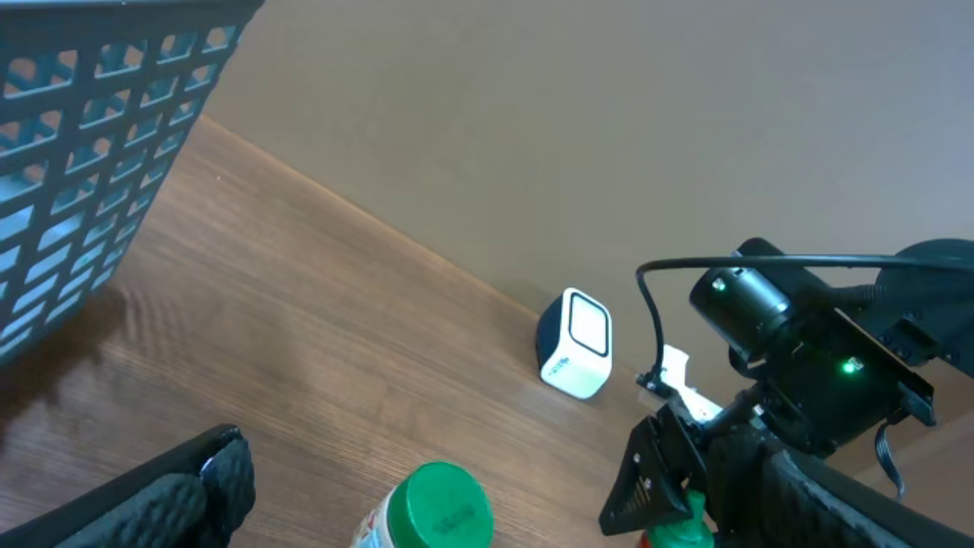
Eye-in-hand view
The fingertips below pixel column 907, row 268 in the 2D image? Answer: Yes.
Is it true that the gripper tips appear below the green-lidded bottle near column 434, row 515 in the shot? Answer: No.
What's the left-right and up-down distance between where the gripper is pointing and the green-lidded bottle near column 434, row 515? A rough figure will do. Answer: It needs 2cm to the left and 12cm down.
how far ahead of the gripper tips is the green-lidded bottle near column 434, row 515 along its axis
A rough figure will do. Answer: Roughly 8cm.
